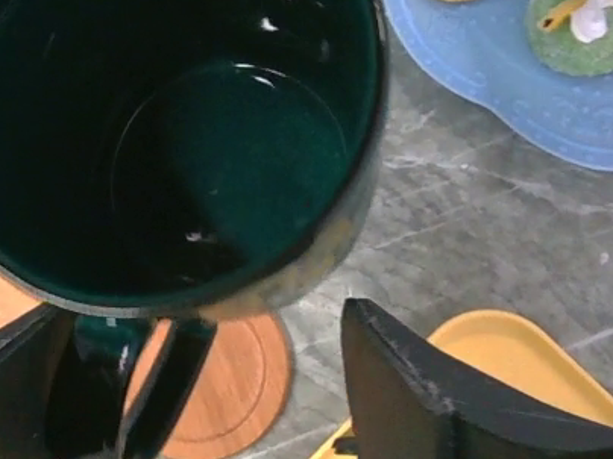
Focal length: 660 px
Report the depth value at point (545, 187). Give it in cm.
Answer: Roughly 33.7 centimetres from the viewpoint.
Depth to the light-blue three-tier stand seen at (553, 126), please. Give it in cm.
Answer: That's 32.7 centimetres.
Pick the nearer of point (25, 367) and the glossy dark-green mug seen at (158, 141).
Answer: It looks like point (25, 367) is nearer.
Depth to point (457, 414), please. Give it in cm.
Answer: Its depth is about 7.9 centimetres.
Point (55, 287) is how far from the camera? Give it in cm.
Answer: Roughly 11.3 centimetres.
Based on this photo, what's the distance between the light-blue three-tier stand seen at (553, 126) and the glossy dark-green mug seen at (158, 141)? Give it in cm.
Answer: Roughly 21.6 centimetres in a straight line.
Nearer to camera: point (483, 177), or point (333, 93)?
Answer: Point (333, 93) is nearer.
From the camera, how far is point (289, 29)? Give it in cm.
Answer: I'd estimate 15.8 centimetres.
